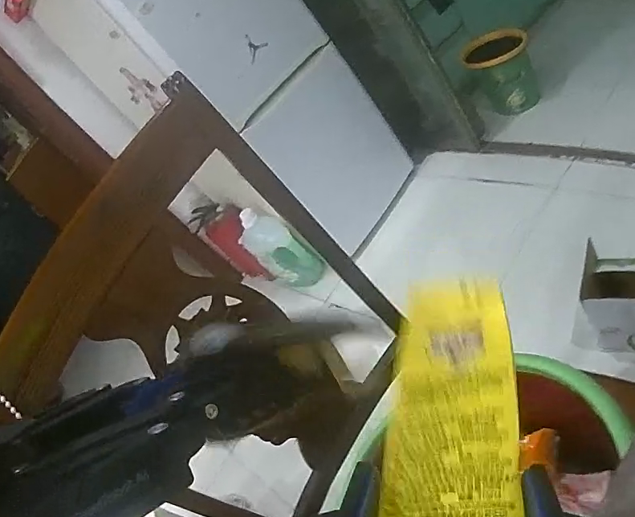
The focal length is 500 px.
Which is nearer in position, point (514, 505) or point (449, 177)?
point (514, 505)

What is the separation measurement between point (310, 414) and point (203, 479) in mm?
1159

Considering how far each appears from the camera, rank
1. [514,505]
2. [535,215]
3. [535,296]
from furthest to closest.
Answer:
[535,215] > [535,296] > [514,505]

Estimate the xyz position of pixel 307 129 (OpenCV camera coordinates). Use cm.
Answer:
(-4.7, -40.3, 152.5)

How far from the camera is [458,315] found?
144 millimetres

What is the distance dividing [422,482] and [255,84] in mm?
1415

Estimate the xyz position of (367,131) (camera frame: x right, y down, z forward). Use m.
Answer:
(0.154, -0.440, 1.670)

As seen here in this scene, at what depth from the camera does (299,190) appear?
1549 mm

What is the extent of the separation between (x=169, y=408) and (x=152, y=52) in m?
1.285

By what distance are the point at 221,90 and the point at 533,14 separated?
1.683 meters

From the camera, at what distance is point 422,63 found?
153.7cm

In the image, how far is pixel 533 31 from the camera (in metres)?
2.089

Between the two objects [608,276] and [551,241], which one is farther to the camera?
[551,241]

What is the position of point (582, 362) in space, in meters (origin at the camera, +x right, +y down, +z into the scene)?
(0.584, 0.220, 0.965)

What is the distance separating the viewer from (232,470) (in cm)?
149.0

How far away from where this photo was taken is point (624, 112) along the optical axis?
138.1 centimetres

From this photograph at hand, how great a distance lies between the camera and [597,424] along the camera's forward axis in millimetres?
303

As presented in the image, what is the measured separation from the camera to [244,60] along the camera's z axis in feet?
4.424

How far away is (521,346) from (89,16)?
4.816ft

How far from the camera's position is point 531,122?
161.9 centimetres

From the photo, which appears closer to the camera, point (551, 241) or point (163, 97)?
point (551, 241)

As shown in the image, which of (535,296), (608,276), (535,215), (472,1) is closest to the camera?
(608,276)

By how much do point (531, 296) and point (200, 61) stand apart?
109.0 centimetres
